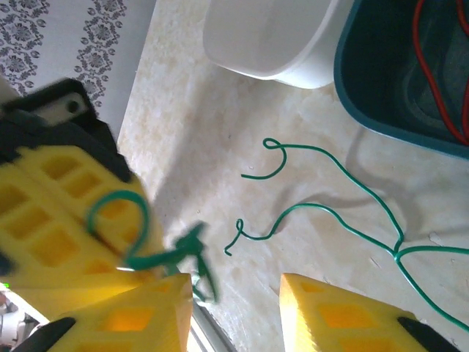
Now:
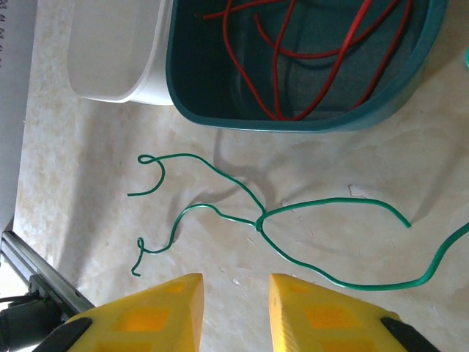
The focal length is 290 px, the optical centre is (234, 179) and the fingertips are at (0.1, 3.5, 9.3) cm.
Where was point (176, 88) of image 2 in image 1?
[345, 75]
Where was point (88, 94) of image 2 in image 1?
[222, 61]
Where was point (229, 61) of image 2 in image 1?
[406, 56]
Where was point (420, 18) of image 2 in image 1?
out of view
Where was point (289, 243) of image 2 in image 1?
[429, 284]
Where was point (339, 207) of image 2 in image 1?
out of view
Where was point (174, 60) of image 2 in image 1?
[350, 44]
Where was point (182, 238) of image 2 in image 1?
[285, 232]
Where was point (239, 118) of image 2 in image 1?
[402, 127]
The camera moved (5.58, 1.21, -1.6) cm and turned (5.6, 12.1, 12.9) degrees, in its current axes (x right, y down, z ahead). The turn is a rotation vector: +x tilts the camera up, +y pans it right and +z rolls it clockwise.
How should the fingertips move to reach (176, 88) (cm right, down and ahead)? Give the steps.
In image 1: (345, 75)
Lens distortion: small
With the camera's turn undone = (345, 75) rotated by (-5.6, -12.1, -12.9) degrees = (257, 96)
Disparity in x = 257 − 176 = 81 px
Pixels from centre = 257 − 234 = 23 px
Depth = (focal length × move right − pixels from centre × move ahead) / disparity = (290 × 5.58 − 23 × (-1.6)) / 81 = (1618.2 − (-36.8)) / 81 = 1655 / 81 = 20.4 cm
Right of the camera = (x − centre x) × depth / focal length = (176 − 234) × 20.4 / 290 = -4.1 cm
Down from the camera = (y − centre y) × depth / focal length = (88 − 179) × 20.4 / 290 = -6.4 cm
Offset = (right, down, depth) − fingertips = (-4.1, -6.4, 20.4) − (0.1, 3.5, 9.3) = (-4.2, -9.9, 11.1) cm
Would the fingertips close on that exact spot? no
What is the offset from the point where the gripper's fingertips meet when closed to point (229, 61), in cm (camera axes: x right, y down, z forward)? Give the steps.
In image 1: (406, 56)
Lens distortion: small
With the camera's turn undone = (406, 56) rotated by (-5.6, -12.1, -12.9) degrees = (303, 72)
Disparity in x = 303 − 229 = 74 px
Pixels from centre = 303 − 234 = 69 px
Depth = (focal length × move right − pixels from centre × move ahead) / disparity = (290 × 5.58 − 69 × (-1.6)) / 74 = (1618.2 − (-110.4)) / 74 = 1728.6 / 74 = 23.4 cm
Right of the camera = (x − centre x) × depth / focal length = (229 − 234) × 23.4 / 290 = -0.4 cm
Down from the camera = (y − centre y) × depth / focal length = (61 − 179) × 23.4 / 290 = -9.5 cm
Offset = (right, down, depth) − fingertips = (-0.4, -9.5, 23.4) − (0.1, 3.5, 9.3) = (-0.5, -13.0, 14.1) cm
Would the fingertips close on that exact spot? no
